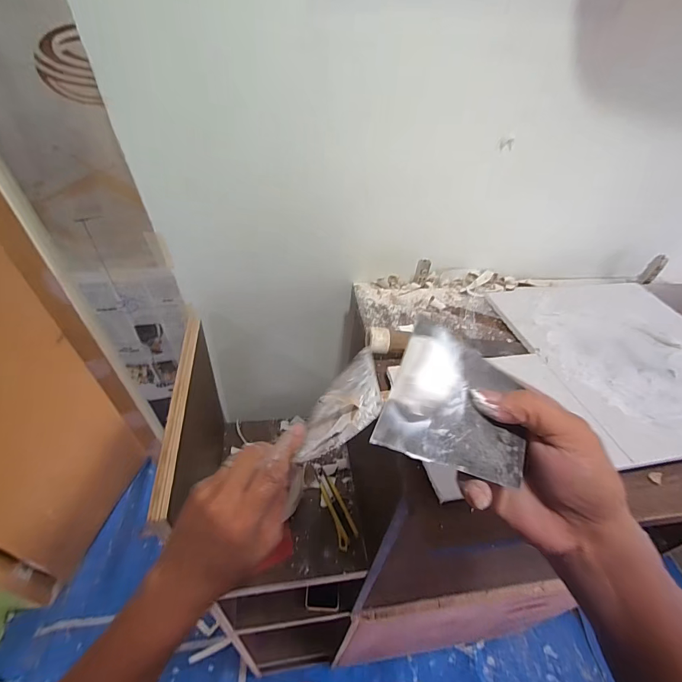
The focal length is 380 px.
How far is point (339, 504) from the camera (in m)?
0.72
